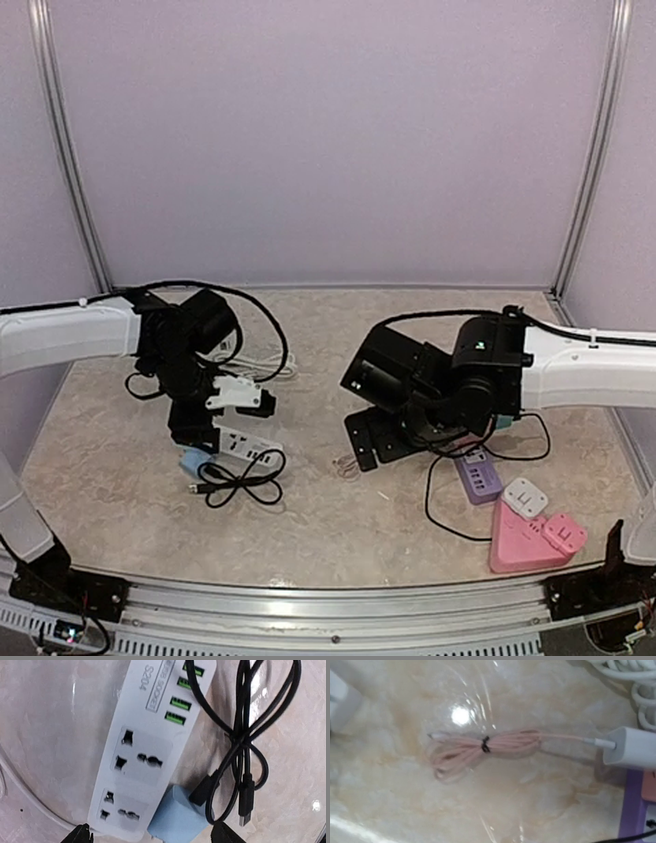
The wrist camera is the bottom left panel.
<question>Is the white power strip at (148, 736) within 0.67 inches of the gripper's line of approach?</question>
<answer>No.</answer>
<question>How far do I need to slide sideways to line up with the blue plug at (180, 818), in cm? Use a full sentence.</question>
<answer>Measured left/right from the fingertips, the blue plug at (180, 818) sits 2.3 centimetres right.</answer>
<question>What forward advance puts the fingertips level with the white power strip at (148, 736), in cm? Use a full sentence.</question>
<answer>The fingertips would draw even with the white power strip at (148, 736) after a forward move of 4.7 centimetres.</answer>
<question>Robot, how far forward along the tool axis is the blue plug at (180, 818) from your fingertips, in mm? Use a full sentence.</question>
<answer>Counting only the direction the gripper points, the blue plug at (180, 818) is ahead of the jaw tips by 35 millimetres.</answer>
